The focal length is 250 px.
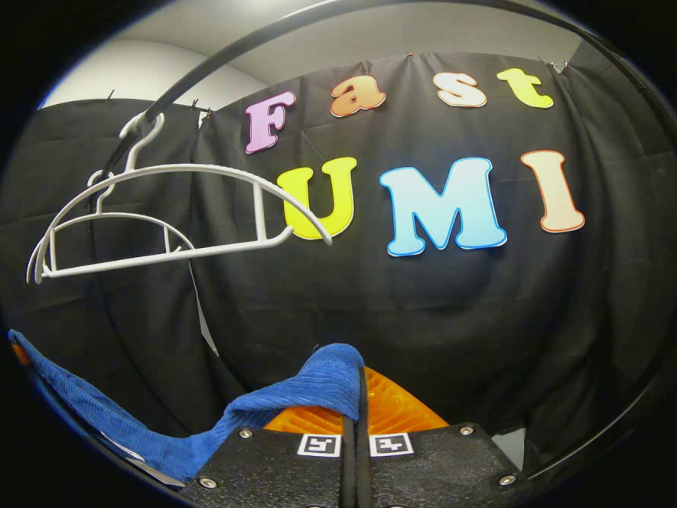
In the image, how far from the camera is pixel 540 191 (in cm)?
53.0

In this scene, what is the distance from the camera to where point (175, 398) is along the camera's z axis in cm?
68.8

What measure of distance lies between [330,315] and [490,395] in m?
0.650

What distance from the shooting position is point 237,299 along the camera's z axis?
0.897 meters

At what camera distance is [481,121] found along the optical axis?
1.973ft

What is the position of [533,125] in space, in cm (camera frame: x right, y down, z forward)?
(65.9, -51.6, 52.3)

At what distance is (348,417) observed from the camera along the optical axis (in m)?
0.083

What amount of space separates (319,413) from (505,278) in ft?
2.218

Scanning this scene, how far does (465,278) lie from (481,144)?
0.479 meters

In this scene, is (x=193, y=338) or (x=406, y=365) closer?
(x=406, y=365)

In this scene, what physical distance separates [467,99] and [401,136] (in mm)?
317

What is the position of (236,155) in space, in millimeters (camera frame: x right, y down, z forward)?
(-475, -510, 979)

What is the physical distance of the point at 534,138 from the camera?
52.7 centimetres

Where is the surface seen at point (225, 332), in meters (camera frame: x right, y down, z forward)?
(-0.484, 0.371, 0.912)

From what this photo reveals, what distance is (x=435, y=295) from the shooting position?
0.640 metres

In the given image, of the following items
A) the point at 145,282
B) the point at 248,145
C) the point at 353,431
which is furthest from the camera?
the point at 248,145

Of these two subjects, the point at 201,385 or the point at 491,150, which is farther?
the point at 201,385

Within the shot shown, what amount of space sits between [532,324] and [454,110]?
829mm

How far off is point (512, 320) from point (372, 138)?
804 millimetres

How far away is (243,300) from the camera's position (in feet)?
2.916

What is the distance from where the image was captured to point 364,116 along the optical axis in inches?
30.62

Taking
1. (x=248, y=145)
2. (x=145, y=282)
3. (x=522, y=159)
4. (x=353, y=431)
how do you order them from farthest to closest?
1. (x=248, y=145)
2. (x=145, y=282)
3. (x=522, y=159)
4. (x=353, y=431)

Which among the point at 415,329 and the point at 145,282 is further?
the point at 145,282
